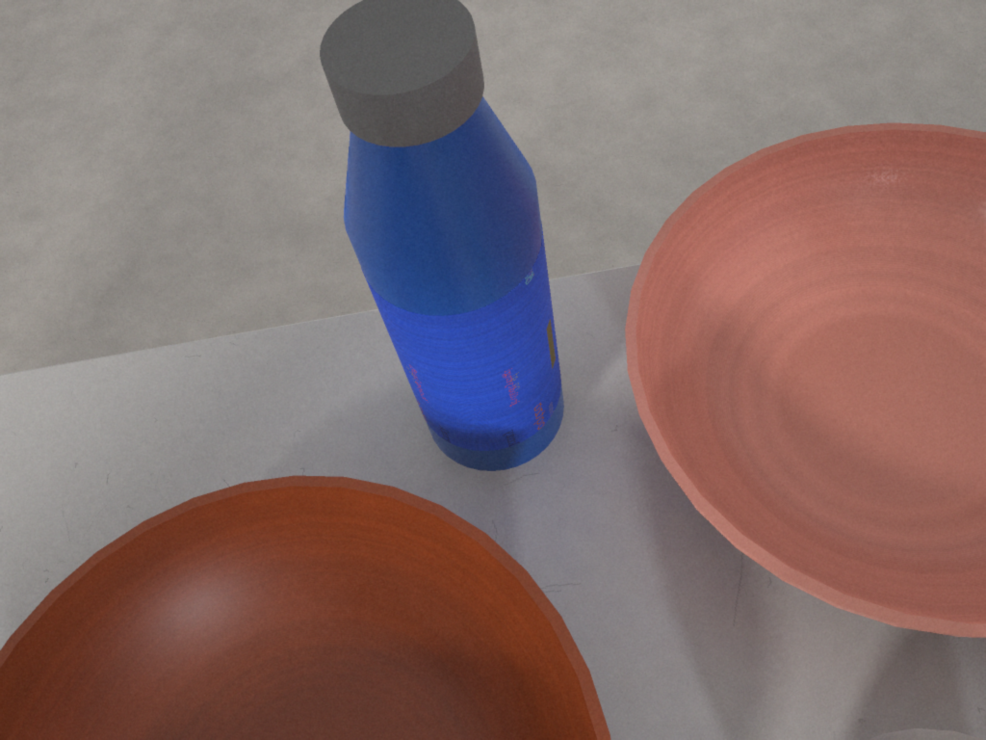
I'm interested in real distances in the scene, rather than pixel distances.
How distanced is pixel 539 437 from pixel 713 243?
0.085 meters

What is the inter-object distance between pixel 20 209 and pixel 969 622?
155.3cm

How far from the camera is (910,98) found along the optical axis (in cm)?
131.8

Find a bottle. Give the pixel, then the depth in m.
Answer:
(447, 228), 0.186 m

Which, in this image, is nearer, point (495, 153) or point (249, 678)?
point (495, 153)

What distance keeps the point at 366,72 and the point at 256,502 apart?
0.123 metres

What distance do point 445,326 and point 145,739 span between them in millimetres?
142

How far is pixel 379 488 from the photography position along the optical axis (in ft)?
0.752

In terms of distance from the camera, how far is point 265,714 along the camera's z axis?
0.247 metres

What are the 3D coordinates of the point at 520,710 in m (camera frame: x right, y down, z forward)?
(0.007, 0.087, 0.224)

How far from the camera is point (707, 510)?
0.221m

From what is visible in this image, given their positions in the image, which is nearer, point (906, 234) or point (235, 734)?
point (235, 734)

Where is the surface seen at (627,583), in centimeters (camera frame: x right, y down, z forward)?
(3.9, 6.2, 25.7)

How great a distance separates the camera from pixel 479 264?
19.3 cm

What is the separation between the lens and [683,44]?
144.1 cm

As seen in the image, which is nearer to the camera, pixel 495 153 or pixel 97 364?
pixel 495 153

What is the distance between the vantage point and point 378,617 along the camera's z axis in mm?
248

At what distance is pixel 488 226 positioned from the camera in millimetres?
189
